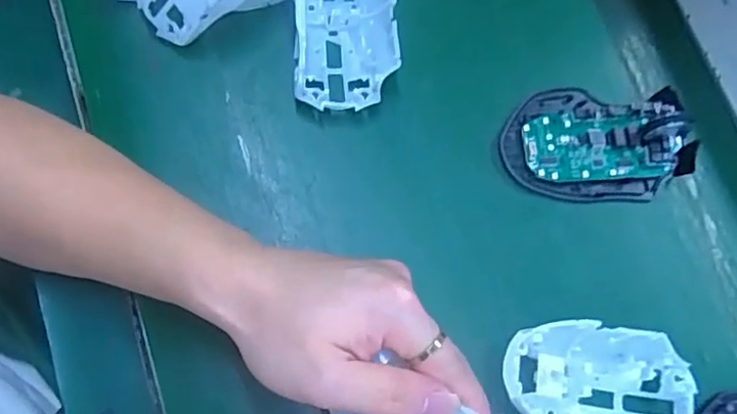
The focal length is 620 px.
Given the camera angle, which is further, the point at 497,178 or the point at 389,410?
the point at 497,178

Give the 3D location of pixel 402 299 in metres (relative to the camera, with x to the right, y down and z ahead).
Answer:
(0.014, 0.041, 0.274)

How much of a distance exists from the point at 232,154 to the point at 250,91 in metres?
0.045

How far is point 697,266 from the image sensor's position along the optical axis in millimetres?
406

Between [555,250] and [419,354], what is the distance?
0.157 m

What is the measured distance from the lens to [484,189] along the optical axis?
0.405 m

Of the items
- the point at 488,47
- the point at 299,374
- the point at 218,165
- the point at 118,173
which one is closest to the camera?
the point at 299,374

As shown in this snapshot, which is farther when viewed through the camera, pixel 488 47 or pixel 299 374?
pixel 488 47

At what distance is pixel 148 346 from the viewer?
0.357 metres

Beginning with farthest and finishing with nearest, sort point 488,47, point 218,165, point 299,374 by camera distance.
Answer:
point 488,47 > point 218,165 > point 299,374

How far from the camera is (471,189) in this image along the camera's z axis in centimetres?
40.4

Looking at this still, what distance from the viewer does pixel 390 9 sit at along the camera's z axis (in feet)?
1.348

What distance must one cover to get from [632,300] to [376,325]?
0.641 feet

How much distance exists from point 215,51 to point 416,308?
235 millimetres

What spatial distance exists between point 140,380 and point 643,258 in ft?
1.037

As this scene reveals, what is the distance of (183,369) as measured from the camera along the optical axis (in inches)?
13.98

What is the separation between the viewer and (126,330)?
1.159ft

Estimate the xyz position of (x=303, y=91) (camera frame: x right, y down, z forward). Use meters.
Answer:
(-0.043, -0.072, 0.393)

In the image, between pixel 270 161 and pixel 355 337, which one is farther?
pixel 270 161

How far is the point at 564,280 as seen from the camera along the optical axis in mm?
390

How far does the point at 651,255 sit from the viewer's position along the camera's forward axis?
0.405 meters

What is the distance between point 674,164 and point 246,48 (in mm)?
283

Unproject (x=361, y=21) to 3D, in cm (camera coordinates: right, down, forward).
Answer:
(-0.7, -12.1, 42.3)
